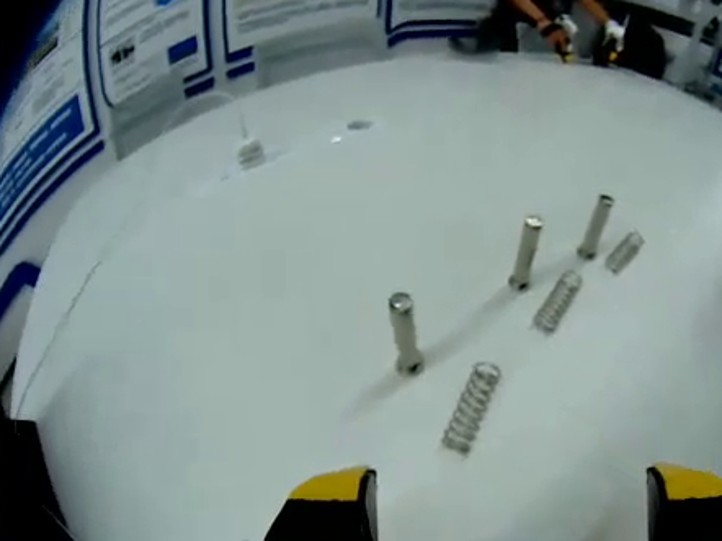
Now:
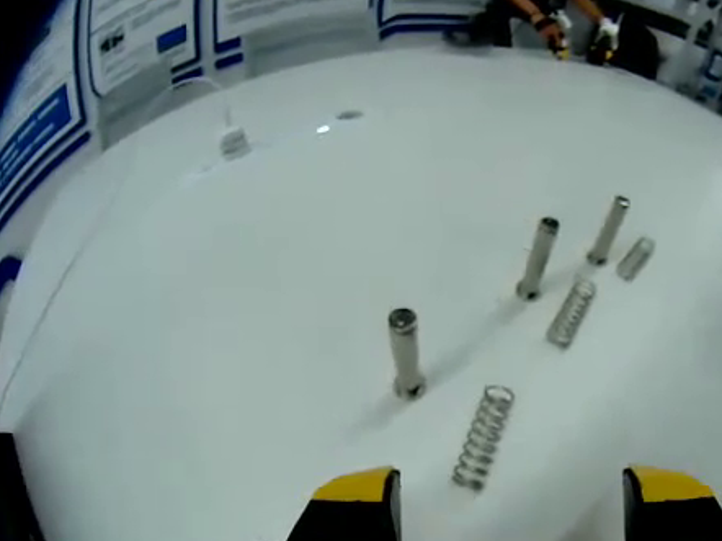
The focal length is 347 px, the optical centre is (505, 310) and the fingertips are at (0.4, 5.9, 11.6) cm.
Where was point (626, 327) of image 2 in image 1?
[611, 315]
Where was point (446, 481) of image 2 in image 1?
[437, 444]
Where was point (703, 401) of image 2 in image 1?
[686, 387]
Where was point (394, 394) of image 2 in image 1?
[396, 372]
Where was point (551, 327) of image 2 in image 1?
[537, 314]
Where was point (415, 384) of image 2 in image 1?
[415, 362]
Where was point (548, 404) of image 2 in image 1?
[534, 383]
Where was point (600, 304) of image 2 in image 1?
[586, 294]
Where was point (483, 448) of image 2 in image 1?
[471, 416]
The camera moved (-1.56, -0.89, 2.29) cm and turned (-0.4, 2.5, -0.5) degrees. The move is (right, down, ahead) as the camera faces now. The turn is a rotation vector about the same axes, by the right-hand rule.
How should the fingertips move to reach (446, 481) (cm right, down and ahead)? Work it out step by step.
In image 1: (437, 444)
Lens distortion: too large to triangulate
Depth ≈ 14.6 cm
Right of the camera ≈ -2.7 cm
Down from the camera ≈ 7.9 cm
From the fingertips = (right, down, depth) - fingertips = (-2.7, 7.9, 14.6) - (0.4, 5.9, 11.6) = (-3.1, 2.0, 3.0) cm
Would the fingertips close on that exact spot? no
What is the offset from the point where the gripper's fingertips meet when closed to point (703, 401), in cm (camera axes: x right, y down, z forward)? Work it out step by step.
In image 1: (686, 387)
Lens distortion: too large to triangulate
Depth ≈ 19.9 cm
Right of the camera ≈ 13.2 cm
Down from the camera ≈ 6.0 cm
From the fingertips = (right, down, depth) - fingertips = (13.2, 6.0, 19.9) - (0.4, 5.9, 11.6) = (12.8, 0.1, 8.3) cm
Would the fingertips close on that exact spot? no
